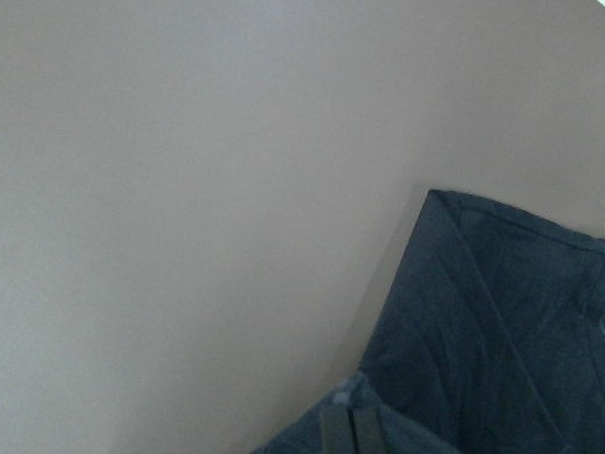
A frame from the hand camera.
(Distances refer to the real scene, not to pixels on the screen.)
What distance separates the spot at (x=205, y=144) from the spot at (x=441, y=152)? 15.9 centimeters.
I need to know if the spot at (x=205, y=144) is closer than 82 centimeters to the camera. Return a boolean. True
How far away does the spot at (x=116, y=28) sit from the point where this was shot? 32.5 centimeters.
